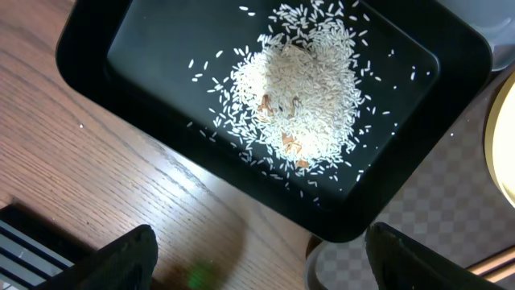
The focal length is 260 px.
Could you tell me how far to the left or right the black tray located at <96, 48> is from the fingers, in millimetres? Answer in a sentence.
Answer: It's 131 mm to the left.
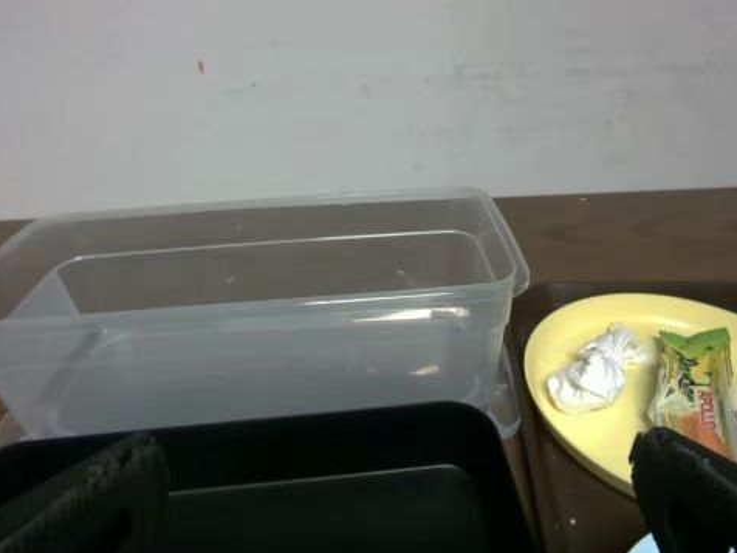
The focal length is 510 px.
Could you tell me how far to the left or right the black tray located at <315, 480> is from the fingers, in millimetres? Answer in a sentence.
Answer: It's 44 mm to the left.
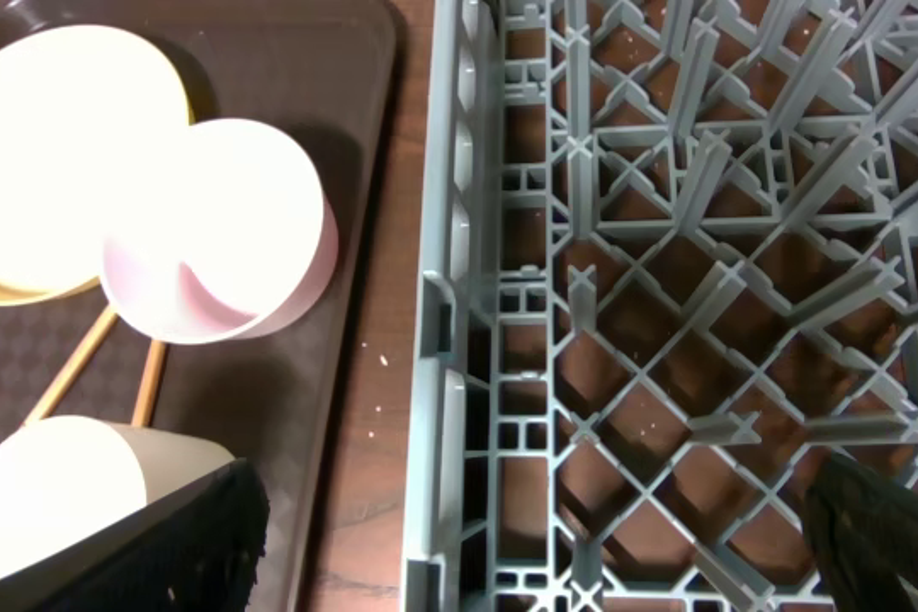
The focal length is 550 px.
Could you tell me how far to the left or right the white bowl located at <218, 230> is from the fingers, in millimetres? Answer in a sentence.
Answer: It's 178 mm to the left.
